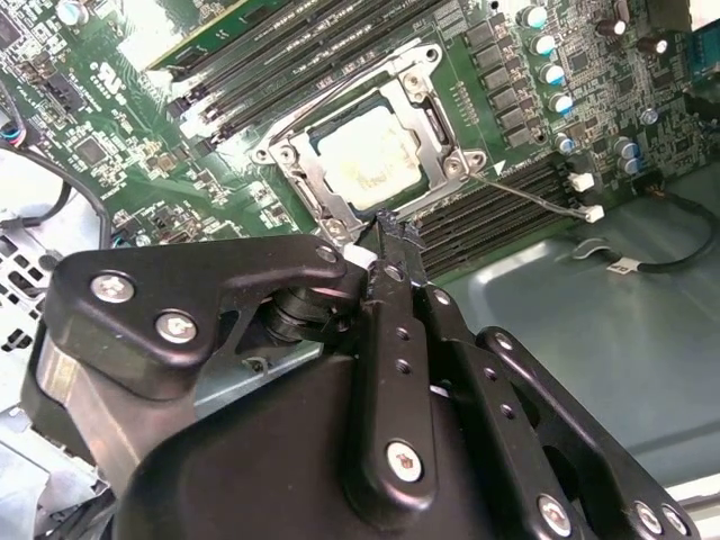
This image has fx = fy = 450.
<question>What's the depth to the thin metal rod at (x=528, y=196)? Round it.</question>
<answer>9 in</answer>
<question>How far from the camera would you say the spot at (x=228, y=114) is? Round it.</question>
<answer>8 in</answer>
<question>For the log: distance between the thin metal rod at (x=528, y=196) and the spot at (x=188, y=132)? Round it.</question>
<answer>7 in</answer>
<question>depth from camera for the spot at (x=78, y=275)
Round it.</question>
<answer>3 in</answer>
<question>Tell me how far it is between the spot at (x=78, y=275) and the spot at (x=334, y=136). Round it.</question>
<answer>6 in</answer>
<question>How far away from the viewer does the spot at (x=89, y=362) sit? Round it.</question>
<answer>3 in</answer>
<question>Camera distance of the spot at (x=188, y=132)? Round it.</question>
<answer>9 in</answer>
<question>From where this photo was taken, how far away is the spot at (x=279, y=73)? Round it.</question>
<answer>8 in</answer>
